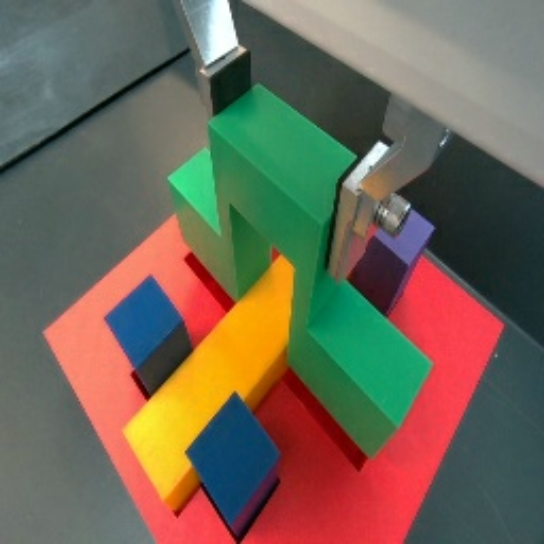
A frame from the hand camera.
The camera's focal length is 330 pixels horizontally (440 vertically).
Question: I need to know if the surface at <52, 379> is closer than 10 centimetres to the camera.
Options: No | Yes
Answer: No

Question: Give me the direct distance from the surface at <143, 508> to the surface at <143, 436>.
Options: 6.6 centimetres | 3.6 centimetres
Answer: 3.6 centimetres

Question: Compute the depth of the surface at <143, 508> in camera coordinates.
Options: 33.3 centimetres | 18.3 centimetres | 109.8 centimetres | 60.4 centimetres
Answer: 18.3 centimetres

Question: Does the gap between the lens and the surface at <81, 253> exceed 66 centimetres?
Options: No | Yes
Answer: No

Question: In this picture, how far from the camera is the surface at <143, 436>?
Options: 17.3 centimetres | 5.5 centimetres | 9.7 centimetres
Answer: 17.3 centimetres

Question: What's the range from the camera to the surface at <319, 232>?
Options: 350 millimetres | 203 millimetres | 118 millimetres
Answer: 118 millimetres

